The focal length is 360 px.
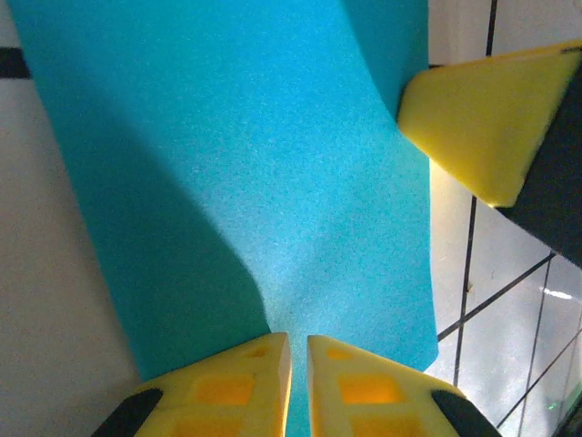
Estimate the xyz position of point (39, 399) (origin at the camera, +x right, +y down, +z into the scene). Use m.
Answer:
(-0.043, 0.030, 0.061)

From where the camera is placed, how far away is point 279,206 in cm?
8.4

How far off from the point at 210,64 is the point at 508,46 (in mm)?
119

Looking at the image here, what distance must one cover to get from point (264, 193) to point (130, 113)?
0.104 feet

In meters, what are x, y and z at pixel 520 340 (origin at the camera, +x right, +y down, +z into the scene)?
(0.137, 0.071, 0.211)

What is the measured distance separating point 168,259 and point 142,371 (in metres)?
0.023

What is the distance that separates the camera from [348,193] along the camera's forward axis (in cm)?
9.7

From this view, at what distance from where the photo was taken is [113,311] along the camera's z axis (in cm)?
6.5

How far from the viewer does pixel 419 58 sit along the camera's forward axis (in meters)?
0.102

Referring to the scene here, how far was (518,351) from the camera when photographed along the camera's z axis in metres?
0.212

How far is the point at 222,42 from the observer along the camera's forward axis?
0.222 feet

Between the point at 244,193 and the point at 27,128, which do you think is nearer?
the point at 27,128

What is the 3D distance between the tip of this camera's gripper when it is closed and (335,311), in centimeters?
1.7

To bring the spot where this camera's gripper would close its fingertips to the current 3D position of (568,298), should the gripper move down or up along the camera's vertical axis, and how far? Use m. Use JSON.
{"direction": "down", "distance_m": 0.021}

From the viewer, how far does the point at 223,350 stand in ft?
0.268

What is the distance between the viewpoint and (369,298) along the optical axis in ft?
0.365

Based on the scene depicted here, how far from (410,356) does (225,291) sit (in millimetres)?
89

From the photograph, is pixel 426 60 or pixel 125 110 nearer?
pixel 125 110

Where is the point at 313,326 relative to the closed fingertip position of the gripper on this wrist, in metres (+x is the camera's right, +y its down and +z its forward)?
(0.005, -0.005, 0.004)

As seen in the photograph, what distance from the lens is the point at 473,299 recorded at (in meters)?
0.158

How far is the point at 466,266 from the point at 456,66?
0.282 feet

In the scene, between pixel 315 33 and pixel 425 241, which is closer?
pixel 315 33

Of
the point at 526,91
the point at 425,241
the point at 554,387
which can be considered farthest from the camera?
the point at 554,387

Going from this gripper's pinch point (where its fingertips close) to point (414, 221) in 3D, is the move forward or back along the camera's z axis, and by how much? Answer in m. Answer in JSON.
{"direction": "forward", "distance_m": 0.023}

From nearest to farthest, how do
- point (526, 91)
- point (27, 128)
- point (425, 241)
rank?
point (27, 128)
point (526, 91)
point (425, 241)

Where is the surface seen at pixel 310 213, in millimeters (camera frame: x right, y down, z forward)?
(5, -2, 90)

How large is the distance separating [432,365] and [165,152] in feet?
0.447
